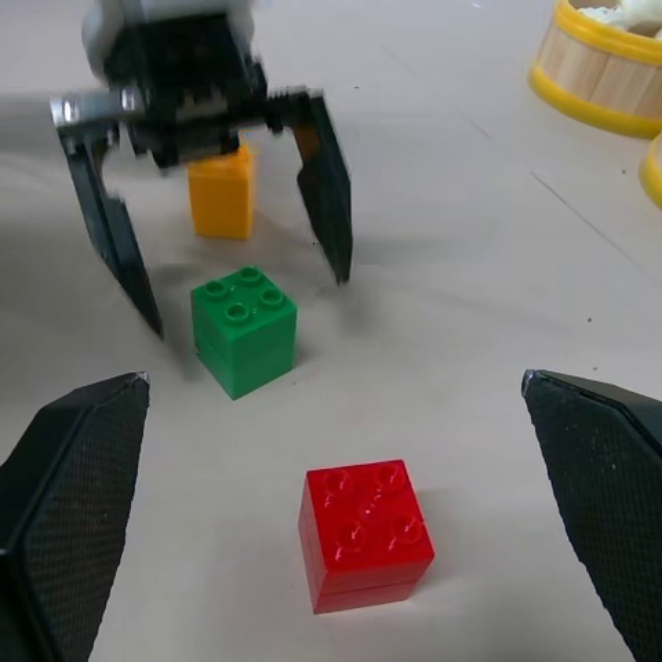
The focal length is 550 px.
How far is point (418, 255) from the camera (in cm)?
27.8
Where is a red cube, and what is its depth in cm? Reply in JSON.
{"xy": [367, 548], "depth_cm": 13.5}
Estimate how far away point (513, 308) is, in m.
0.257
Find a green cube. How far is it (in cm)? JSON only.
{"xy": [242, 316], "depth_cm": 19.3}
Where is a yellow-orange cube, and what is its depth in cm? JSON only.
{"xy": [219, 182], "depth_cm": 25.3}
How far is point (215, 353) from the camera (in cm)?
20.4
